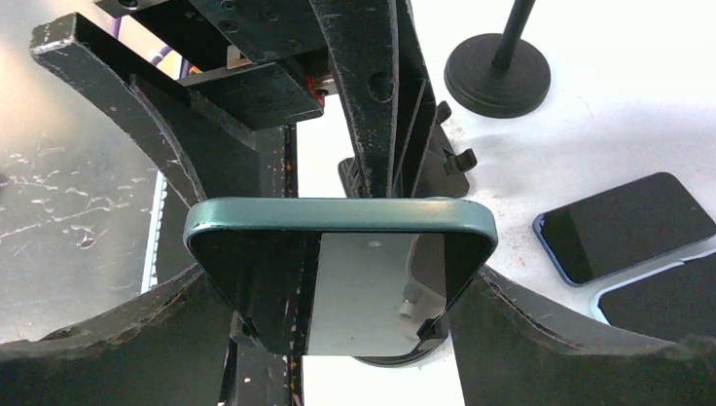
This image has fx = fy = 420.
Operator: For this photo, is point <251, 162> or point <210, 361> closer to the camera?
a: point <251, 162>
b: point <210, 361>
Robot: b: point <210, 361>
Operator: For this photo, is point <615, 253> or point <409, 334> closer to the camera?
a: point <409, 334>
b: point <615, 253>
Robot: a: point <409, 334>
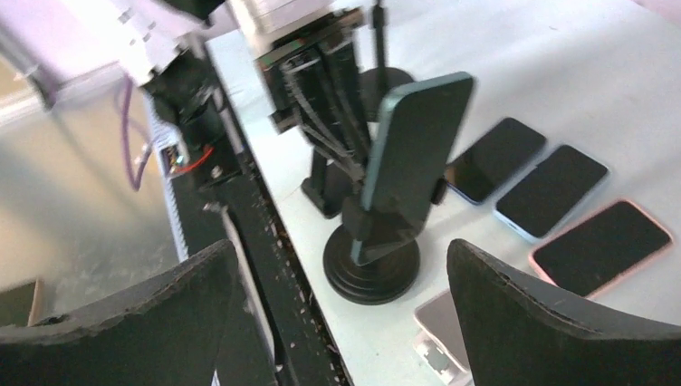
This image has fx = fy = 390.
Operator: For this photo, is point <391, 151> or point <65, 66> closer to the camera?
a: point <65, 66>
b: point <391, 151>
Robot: b: point <391, 151>
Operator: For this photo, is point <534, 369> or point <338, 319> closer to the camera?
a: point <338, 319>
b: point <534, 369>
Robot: b: point <534, 369>
